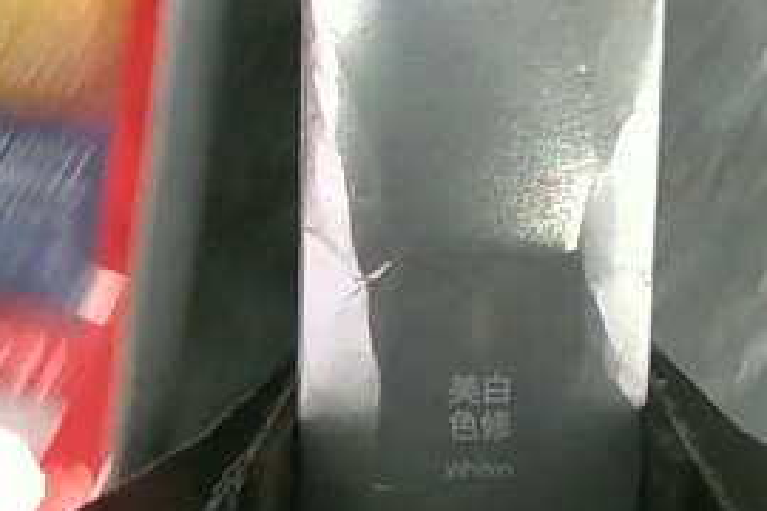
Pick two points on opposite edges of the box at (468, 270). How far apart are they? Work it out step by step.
True span ≈ 3.4 cm
Endpoints: (303, 264), (650, 277)
Span in the image = √((650 − 303)² + (277 − 264)²) = 347 px
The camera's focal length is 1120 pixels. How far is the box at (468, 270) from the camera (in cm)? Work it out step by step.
Distance = focal length × true span / span in the image = 1120 × 3.4 / 347 = 11.0 cm
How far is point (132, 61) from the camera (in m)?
0.113
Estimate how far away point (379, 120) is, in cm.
10.7
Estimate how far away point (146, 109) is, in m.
0.114
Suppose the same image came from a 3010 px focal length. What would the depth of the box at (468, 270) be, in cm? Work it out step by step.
Distance = focal length × true span / span in the image = 3010 × 3.4 / 347 = 29.5 cm
